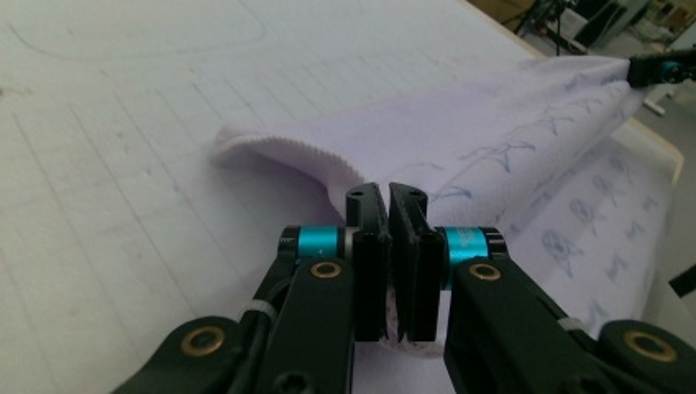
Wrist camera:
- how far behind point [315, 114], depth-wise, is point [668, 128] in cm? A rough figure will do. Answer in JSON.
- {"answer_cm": 233}
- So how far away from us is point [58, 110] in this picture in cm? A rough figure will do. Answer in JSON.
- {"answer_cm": 16}
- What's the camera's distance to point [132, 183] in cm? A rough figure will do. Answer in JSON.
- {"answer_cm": 15}
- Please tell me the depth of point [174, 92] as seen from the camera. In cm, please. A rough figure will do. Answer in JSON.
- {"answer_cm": 19}
